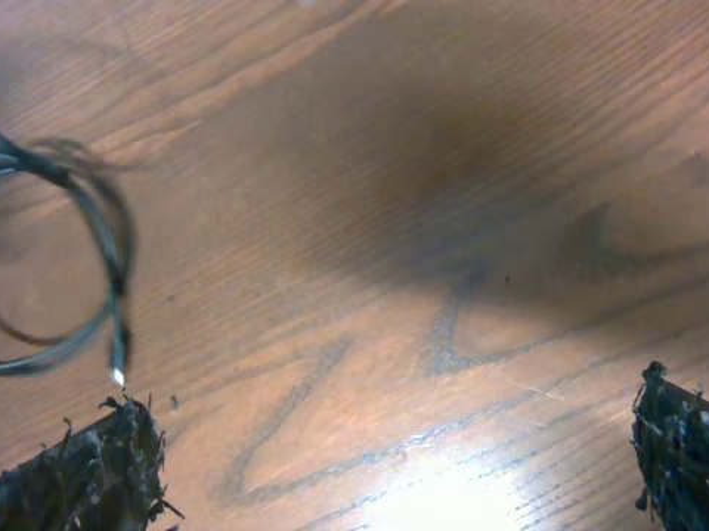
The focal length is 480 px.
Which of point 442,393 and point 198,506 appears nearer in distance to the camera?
point 442,393

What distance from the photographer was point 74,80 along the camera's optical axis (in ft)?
1.22

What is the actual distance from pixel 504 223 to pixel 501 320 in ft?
0.18

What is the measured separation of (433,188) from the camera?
28.1cm

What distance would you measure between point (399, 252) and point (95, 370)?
0.21 meters

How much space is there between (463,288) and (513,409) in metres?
0.07

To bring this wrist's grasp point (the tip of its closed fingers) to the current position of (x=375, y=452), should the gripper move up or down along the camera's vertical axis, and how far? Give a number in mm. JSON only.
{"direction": "down", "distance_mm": 67}

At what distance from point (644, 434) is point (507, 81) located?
24.8cm

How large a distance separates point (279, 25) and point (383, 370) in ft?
0.80

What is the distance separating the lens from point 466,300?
0.26 meters

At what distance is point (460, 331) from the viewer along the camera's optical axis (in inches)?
10.25

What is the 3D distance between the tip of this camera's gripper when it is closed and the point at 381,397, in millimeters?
174

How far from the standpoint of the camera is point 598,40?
27.4 centimetres

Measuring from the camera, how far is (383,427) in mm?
260

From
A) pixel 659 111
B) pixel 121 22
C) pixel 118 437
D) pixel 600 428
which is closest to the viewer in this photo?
pixel 118 437

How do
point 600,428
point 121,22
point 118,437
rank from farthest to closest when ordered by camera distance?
point 121,22, point 600,428, point 118,437

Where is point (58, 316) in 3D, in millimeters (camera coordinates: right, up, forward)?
(-196, -34, 328)

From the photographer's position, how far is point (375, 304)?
0.903 feet

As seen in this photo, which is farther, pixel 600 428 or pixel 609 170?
pixel 609 170

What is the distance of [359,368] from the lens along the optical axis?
270mm

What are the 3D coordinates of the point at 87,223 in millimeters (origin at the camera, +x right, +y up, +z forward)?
(-182, 29, 339)

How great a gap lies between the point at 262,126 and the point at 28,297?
0.649ft

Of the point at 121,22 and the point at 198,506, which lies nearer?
the point at 198,506

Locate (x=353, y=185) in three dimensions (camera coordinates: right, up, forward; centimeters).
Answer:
(0.0, 4.9, 29.4)

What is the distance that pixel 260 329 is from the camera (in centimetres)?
29.0

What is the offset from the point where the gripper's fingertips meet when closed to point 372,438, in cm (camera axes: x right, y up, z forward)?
(0.5, -6.0, 16.6)

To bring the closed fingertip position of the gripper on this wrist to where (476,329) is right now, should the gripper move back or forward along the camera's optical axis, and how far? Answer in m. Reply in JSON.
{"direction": "forward", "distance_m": 0.164}
